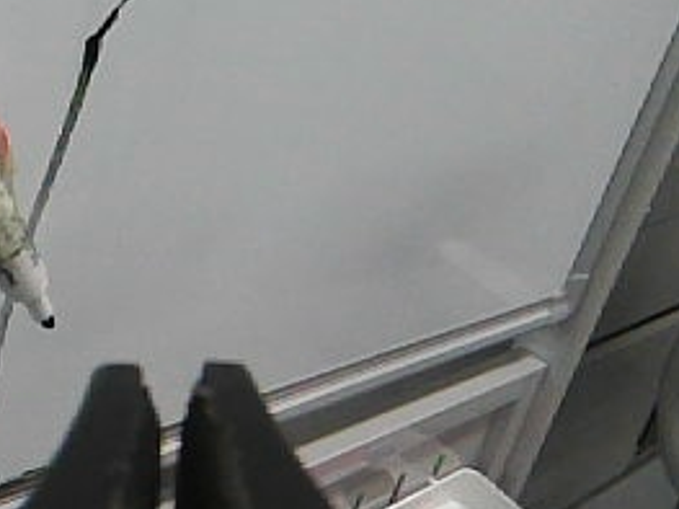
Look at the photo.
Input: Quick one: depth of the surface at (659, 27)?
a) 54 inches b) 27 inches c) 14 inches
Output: b
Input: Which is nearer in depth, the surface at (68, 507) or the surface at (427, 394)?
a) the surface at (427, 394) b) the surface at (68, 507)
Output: b
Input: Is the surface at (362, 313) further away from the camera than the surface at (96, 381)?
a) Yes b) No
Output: a
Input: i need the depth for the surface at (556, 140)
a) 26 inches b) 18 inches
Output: a
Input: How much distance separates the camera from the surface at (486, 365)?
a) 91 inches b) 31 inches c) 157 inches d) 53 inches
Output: b
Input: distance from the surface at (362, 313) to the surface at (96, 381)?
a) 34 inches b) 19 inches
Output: b
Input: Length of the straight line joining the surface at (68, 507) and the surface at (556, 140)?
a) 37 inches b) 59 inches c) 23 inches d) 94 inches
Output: c
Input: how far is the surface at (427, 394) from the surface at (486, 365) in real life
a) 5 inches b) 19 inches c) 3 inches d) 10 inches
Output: c
